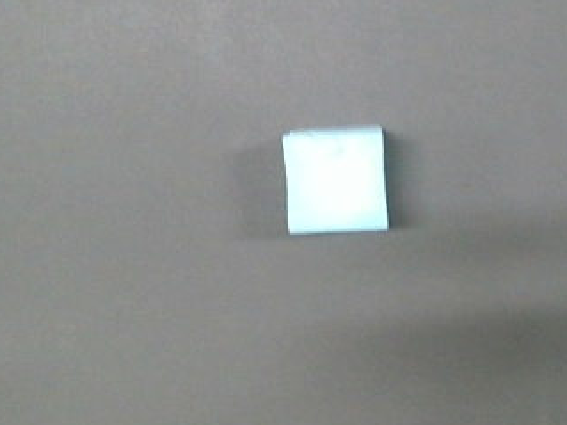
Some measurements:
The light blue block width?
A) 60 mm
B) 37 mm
A)
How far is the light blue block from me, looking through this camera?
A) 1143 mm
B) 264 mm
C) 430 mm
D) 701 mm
C)
